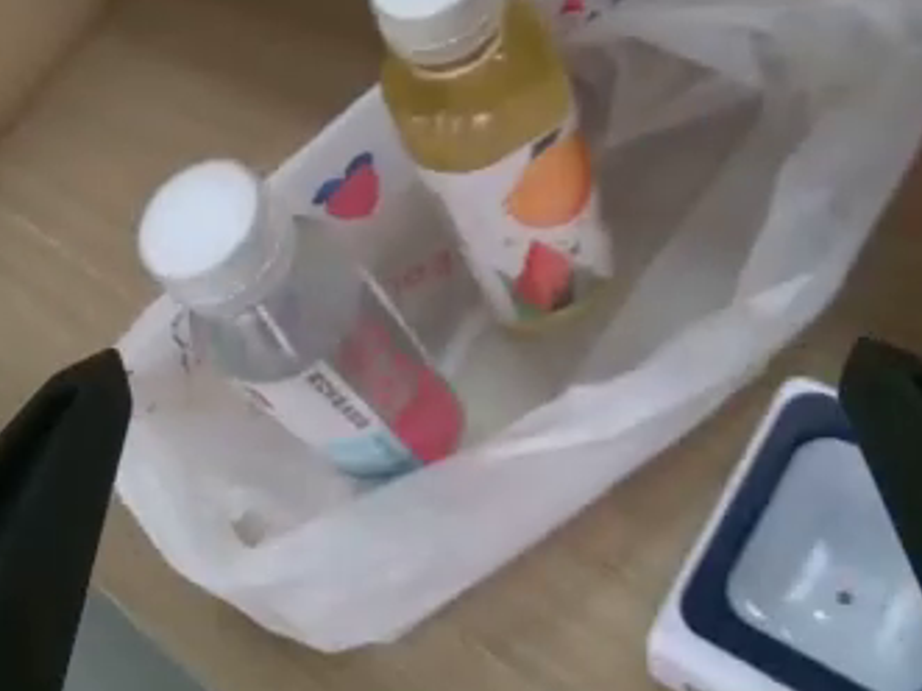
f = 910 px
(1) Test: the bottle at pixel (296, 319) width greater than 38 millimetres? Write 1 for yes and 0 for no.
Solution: 1
